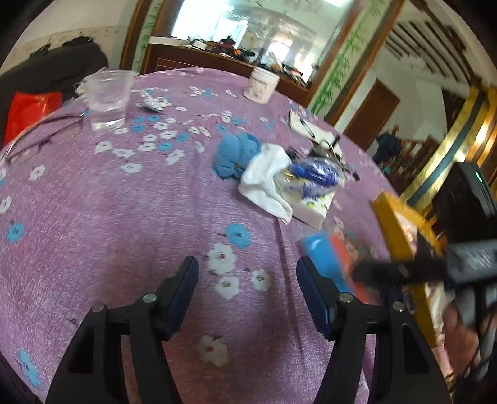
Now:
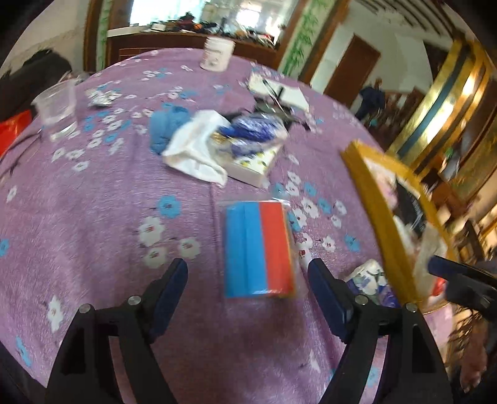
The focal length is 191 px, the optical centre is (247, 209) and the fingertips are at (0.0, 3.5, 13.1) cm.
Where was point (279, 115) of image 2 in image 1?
[334, 161]
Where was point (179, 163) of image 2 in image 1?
[250, 192]
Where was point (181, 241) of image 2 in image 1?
[254, 273]
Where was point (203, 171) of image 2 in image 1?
[271, 205]
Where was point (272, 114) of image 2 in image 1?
[328, 160]
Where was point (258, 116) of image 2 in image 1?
[323, 161]
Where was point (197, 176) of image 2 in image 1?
[266, 209]
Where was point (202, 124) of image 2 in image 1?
[271, 158]
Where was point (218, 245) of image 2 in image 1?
[288, 279]
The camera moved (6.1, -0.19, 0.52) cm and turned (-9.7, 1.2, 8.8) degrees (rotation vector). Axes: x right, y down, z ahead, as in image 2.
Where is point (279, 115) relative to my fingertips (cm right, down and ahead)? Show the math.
Same point in image 1: (334, 161)
Lens distortion: too large to triangulate
Depth by eye ≈ 22.7 cm
Right of the camera ≈ 4.2 cm
Down from the camera ≈ -12.4 cm
From the fingertips = (right, down, depth) − fingertips = (4.2, -12.4, 22.7) − (0.0, 3.5, 13.1) = (4.2, -15.9, 9.6) cm
Is that point where the fingertips would close? no
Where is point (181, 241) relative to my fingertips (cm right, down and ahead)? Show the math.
Same point in image 1: (254, 273)
Lens distortion: small
Corrected for the turn = (254, 273) rotated by (9.7, -1.2, -8.8) degrees = (257, 237)
Disparity in x = 257 − 181 = 76 px
Pixels from centre = 257 − 247 = 10 px
Depth = (focal length × move right − pixels from centre × move ahead) ÷ disparity = (191 × 6.1 − 10 × 0.52) ÷ 76 = (1165.1 − 5.2) ÷ 76 = 1159.9 ÷ 76 = 15.3 cm
Right of the camera ≈ -5.6 cm
Down from the camera ≈ 2.7 cm
From the fingertips = (right, down, depth) − fingertips = (-5.6, 2.7, 15.3) − (0.0, 3.5, 13.1) = (-5.6, -0.8, 2.2) cm
Is that point where the fingertips would close? no
